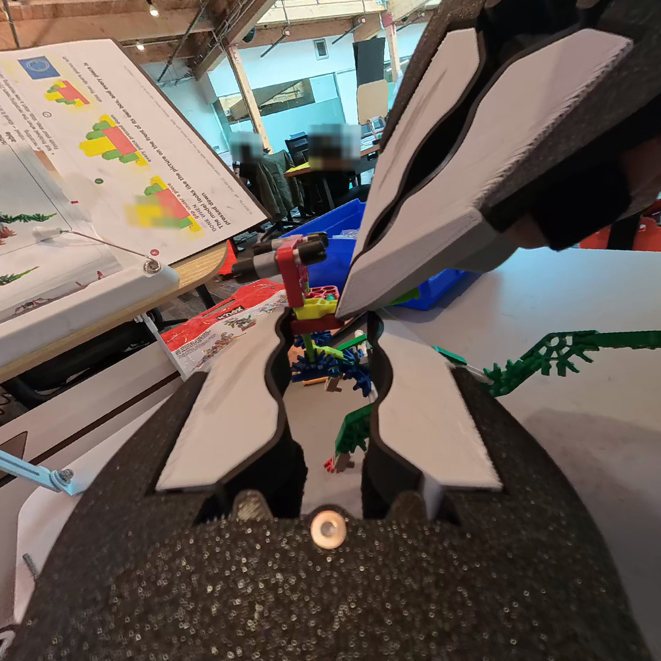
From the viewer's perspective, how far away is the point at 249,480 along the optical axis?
0.065m

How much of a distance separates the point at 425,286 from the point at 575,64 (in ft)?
1.003

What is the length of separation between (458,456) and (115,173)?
348mm

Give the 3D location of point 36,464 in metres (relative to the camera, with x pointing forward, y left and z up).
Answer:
(0.366, 0.352, -0.161)

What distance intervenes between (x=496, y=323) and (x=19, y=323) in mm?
408

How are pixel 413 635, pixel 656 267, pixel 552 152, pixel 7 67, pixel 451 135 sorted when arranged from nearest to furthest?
1. pixel 413 635
2. pixel 552 152
3. pixel 451 135
4. pixel 7 67
5. pixel 656 267

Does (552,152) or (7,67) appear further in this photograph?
(7,67)

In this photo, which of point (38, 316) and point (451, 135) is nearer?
point (451, 135)

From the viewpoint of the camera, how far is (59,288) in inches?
8.34

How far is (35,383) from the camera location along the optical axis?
1.141 m

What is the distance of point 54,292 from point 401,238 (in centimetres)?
23.9

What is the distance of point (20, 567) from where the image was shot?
0.248 meters

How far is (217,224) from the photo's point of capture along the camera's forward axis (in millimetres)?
282

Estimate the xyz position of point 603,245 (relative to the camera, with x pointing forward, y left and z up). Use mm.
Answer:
(1327, -1202, 370)

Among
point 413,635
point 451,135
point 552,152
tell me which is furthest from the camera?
point 451,135

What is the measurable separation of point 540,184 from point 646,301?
35.1 centimetres

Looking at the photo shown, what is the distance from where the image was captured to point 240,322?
517 mm

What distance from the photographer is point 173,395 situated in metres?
0.083

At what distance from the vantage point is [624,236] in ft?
3.935

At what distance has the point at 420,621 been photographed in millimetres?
41

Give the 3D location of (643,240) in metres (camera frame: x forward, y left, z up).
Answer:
(1.264, -1.313, 0.376)

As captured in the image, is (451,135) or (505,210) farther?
(451,135)

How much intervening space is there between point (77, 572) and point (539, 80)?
13.8 cm
